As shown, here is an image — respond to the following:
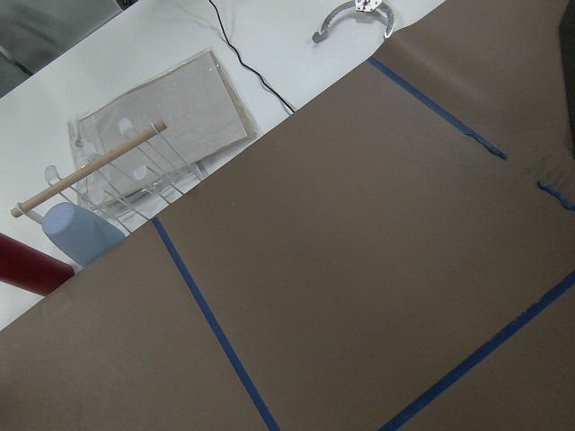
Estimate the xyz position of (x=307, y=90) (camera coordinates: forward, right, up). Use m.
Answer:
(0.780, 0.037, 0.239)

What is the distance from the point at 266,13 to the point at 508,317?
0.772 meters

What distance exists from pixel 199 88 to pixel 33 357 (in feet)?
1.830

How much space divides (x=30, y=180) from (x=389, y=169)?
29.22 inches

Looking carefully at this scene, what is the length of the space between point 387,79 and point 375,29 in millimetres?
252

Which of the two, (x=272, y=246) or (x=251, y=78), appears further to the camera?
(x=251, y=78)

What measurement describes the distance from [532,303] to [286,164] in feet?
1.122

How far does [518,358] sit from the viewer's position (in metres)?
0.414

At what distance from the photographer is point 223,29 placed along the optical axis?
0.918m

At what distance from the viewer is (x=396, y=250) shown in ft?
1.623

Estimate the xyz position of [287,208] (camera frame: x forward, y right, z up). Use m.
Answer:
(0.558, 0.000, 0.012)

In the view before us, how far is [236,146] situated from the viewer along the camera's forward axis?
2.498 feet

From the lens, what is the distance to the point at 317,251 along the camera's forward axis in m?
0.521

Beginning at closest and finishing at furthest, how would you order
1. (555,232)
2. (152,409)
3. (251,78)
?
(555,232)
(152,409)
(251,78)

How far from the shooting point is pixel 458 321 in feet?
1.455

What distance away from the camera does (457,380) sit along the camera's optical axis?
1.380 feet

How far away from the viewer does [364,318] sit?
471 millimetres

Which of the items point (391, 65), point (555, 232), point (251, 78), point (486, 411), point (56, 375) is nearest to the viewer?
point (486, 411)

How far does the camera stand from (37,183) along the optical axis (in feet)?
2.820

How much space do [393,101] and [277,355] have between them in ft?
1.235

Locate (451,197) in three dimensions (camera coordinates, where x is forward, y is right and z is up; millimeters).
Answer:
(505, 197, 24)

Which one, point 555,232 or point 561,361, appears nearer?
point 561,361

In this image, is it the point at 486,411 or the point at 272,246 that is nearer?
the point at 486,411
